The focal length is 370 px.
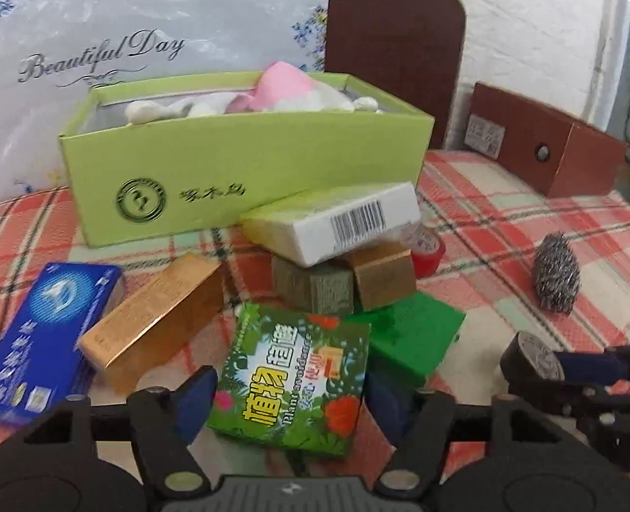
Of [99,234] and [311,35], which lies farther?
[311,35]

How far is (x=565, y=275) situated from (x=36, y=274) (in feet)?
1.27

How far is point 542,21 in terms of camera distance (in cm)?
47.4

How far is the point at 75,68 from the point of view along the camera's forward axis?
0.885 feet

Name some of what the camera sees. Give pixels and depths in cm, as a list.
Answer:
- floral green box [294, 381]: 13.6 cm
- white barcode carton [336, 230]: 16.2 cm

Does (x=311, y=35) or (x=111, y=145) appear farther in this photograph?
(x=311, y=35)

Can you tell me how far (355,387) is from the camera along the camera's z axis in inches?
5.34

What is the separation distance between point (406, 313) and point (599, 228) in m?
0.41

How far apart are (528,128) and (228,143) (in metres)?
0.41

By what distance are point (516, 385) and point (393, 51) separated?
0.40 m

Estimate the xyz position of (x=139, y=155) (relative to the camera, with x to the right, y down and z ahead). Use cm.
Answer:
(-11.0, -6.6, 20.9)

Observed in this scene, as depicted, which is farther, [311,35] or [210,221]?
[311,35]

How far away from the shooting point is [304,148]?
0.25m

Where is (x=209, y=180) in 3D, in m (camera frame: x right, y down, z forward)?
(-0.072, -0.053, 0.241)

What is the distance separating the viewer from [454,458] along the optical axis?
0.465 ft

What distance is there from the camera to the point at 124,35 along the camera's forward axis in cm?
27.5

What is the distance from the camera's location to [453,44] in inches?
16.64

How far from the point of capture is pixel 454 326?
7.56 inches
